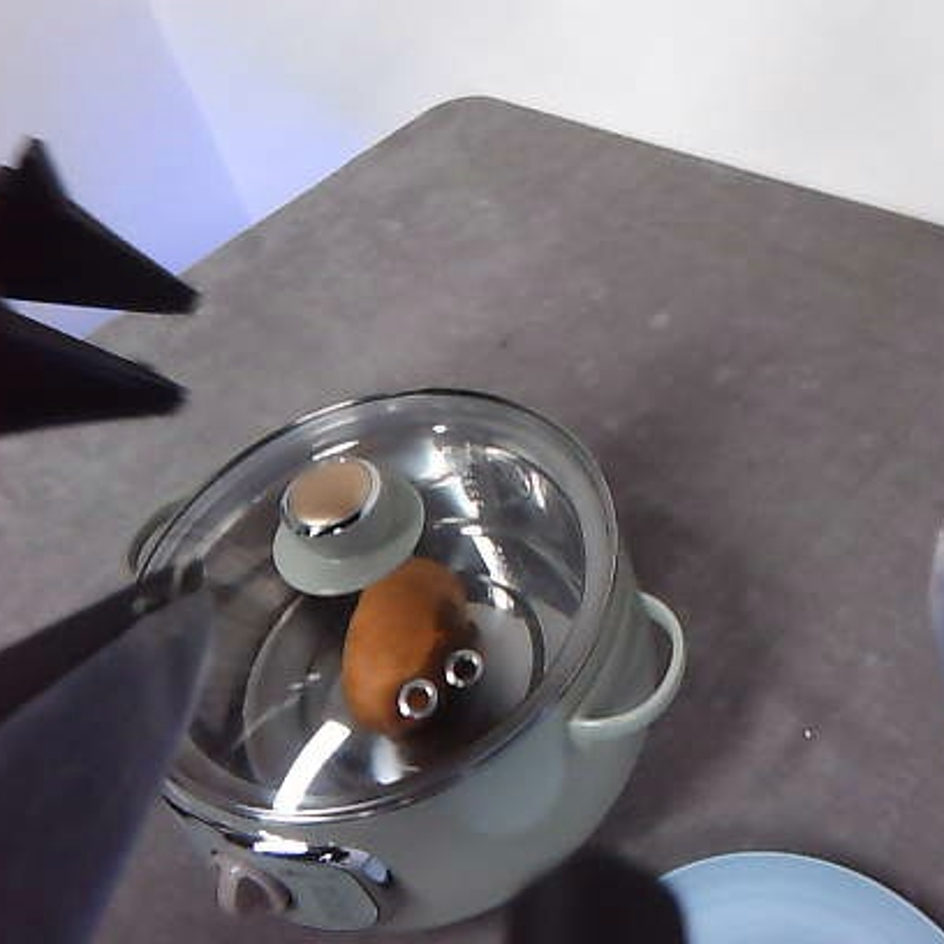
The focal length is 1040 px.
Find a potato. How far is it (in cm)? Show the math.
Pixel: (403, 644)
Opposite edges: (365, 728), (439, 563)
Apparent size = sqrt((439 - 365)^2 + (728 - 563)^2) = 181 px
True size: about 8.7 cm
Distance from the camera = focal length * true size / apparent size = 1040 * 8.7 / 181 = 50.0 cm
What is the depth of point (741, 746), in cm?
54.3
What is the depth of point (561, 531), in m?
0.546
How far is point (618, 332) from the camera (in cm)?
79.0
